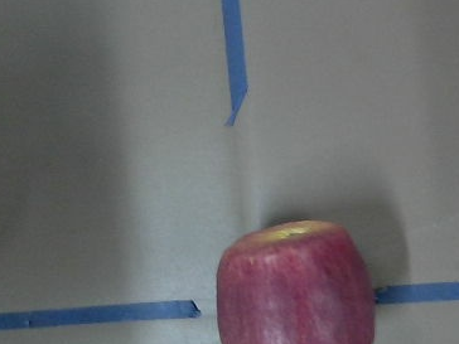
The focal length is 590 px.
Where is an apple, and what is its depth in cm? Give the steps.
Position in the image: (296, 304)
Opposite edges: (218, 326), (370, 280)
Span in pixels = √((370 − 218)² + (326 − 280)²) = 159 px
Physical span ≈ 7.4 cm
Depth = focal length × physical span / span in pixels = 590 × 7.4 / 159 = 27.5 cm
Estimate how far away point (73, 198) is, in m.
0.33
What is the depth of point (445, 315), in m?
0.31
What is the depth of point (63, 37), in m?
0.33
